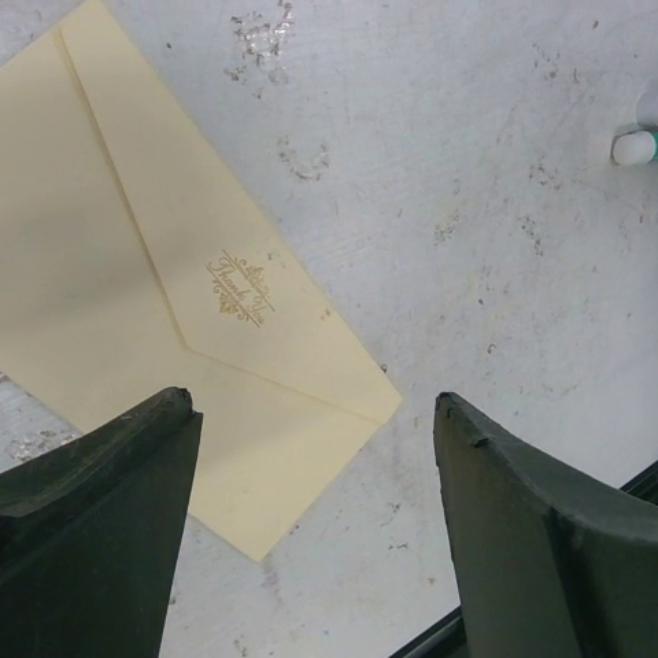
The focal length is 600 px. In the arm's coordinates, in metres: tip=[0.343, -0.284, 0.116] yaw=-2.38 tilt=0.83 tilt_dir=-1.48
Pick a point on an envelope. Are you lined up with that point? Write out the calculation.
Envelope: pixel (59, 222)
Spot straight below the gripper: (173, 318)
Gap right in the image: about -0.038 m
Gap up in the image: about 0.040 m
Image right, in the arm's axes = (cos(yaw), sin(yaw)) = (cos(-2.38), sin(-2.38)) = (-0.724, -0.690)
Image up, in the arm's axes = (-sin(yaw), cos(yaw)) = (0.690, -0.724)
Move = gap right * image right + gap up * image up = -0.038 * (-0.724, -0.690) + 0.040 * (0.690, -0.724) = (0.055, -0.003) m
New position = tip + move = (0.343, -0.284) + (0.055, -0.003) = (0.398, -0.287) m
Distance to move = sqrt(0.055^2 + (-0.003)^2) = 0.055 m
Lined up (within 0.02 m)? 0.055 >= 0.02, so no
